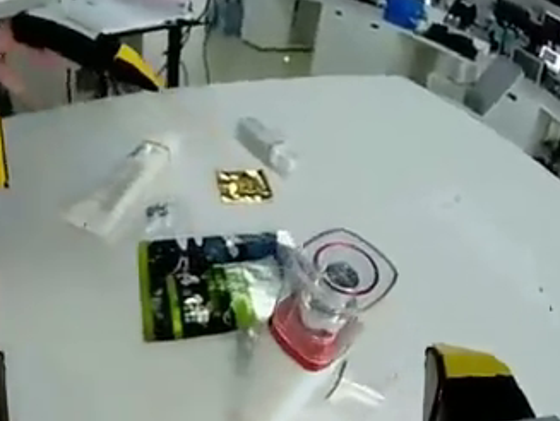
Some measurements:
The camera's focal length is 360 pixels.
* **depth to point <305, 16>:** 343.8 centimetres
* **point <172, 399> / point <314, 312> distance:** 15.5 centimetres
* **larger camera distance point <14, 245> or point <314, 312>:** Point <14, 245>
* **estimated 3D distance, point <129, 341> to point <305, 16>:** 385.3 centimetres
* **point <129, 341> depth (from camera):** 26.0 centimetres
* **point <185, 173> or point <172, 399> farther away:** Point <185, 173>
